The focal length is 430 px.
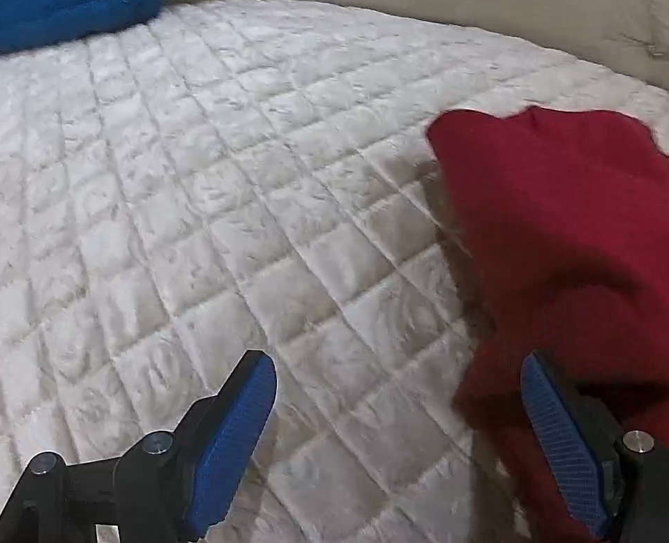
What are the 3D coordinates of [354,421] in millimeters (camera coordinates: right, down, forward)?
(6, 54, 147)

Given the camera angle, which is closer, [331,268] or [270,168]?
[331,268]

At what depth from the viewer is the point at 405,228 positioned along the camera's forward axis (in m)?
0.20

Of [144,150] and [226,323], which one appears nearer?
[226,323]

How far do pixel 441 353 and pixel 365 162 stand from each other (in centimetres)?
11.1

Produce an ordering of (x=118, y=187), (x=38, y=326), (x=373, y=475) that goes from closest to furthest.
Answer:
(x=373, y=475)
(x=38, y=326)
(x=118, y=187)

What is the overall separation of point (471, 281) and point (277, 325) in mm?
86

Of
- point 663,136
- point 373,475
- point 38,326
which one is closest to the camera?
point 373,475

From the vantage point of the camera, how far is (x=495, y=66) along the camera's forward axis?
29.2cm

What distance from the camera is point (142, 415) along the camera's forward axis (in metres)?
0.14

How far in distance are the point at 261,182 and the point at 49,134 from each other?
165 mm

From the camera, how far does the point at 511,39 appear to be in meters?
0.33

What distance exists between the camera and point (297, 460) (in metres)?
0.14

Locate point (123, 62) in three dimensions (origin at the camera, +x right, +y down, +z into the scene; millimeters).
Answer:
(-174, -159, 280)

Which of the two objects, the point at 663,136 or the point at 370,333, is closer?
the point at 370,333

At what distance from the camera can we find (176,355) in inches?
6.24

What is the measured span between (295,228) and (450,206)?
0.08m

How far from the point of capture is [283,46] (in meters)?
0.29

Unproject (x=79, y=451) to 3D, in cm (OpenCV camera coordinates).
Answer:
(-10.0, 6.9, 13.3)

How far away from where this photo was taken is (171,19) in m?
0.33

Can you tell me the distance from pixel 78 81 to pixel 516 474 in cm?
37.2

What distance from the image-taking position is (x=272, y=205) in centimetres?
20.2

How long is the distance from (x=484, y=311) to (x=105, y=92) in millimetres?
284
